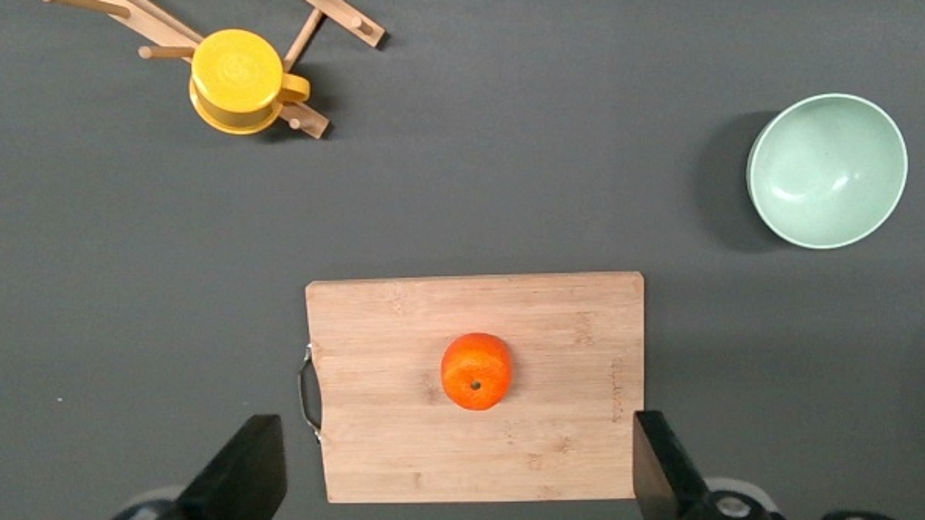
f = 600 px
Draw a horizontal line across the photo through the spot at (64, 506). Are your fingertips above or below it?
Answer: above
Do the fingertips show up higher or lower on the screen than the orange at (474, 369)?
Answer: lower
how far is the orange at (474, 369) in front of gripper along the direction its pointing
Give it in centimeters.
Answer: 36.3 cm
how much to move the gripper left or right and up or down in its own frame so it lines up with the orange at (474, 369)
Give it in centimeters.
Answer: 1.2 cm to the left, then 9.8 cm down
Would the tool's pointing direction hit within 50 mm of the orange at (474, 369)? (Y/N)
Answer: N
